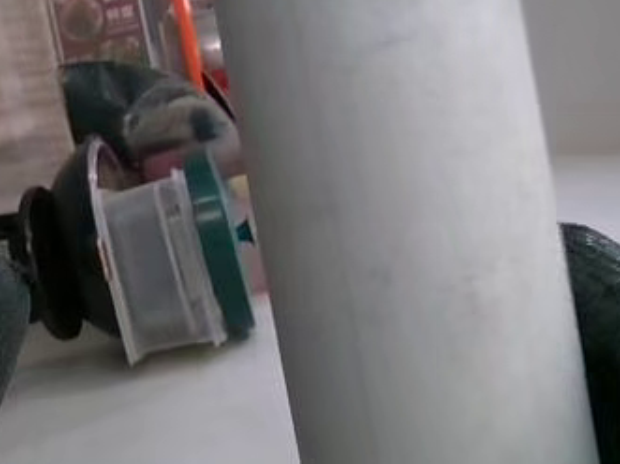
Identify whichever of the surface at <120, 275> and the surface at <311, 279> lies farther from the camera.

The surface at <120, 275>

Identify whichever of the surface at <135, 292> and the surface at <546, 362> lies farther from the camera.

The surface at <135, 292>

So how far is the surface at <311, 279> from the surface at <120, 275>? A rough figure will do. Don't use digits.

One hundred three centimetres

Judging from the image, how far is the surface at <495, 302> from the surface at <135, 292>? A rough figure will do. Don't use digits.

One hundred four centimetres

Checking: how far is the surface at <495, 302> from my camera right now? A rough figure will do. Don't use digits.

Seven centimetres

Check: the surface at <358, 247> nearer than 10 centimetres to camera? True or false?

True

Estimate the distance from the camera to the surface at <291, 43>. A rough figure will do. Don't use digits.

Seven centimetres

